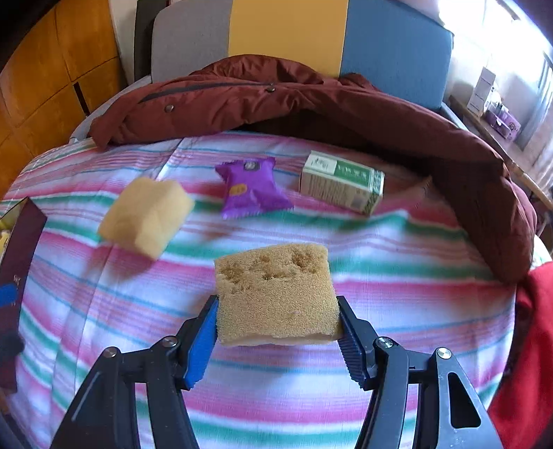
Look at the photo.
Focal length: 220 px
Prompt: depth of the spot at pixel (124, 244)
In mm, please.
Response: ~137 mm

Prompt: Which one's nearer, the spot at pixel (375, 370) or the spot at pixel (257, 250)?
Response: The spot at pixel (375, 370)

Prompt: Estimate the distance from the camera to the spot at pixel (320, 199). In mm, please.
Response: ~192 mm

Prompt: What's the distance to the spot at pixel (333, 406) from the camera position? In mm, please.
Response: ~100 mm

